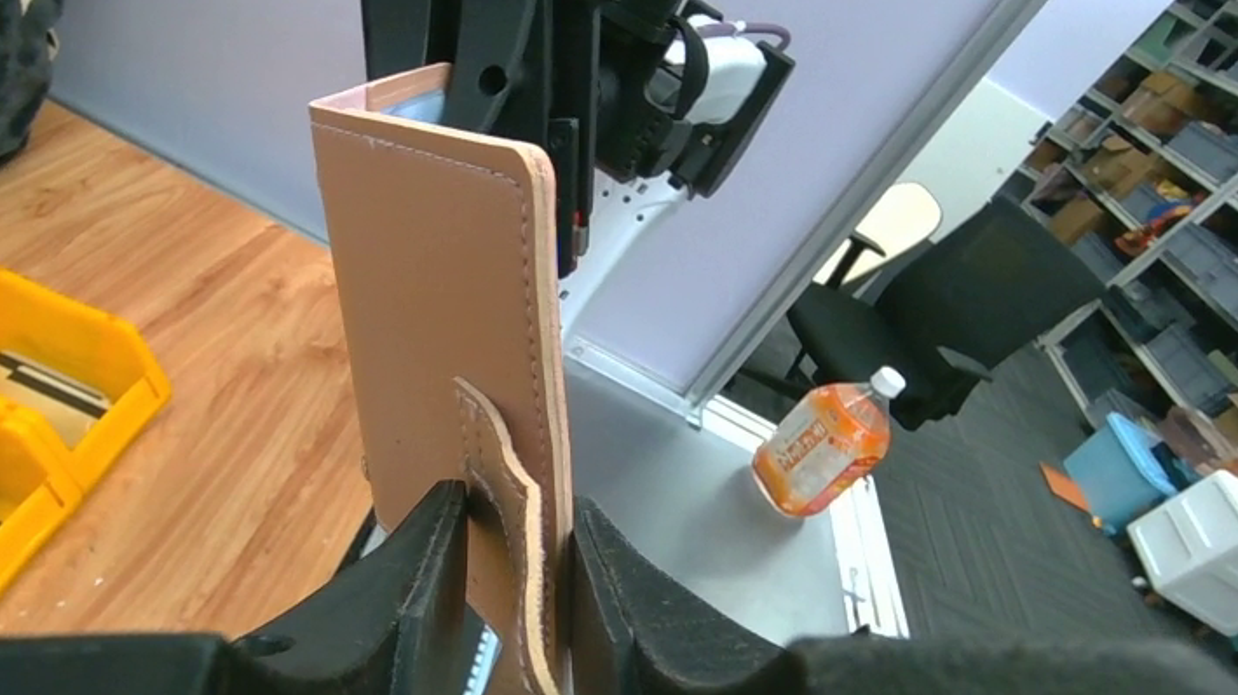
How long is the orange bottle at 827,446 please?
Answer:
20.0 cm
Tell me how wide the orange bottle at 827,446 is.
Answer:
10.5 cm
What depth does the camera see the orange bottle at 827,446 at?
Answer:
82.9 cm
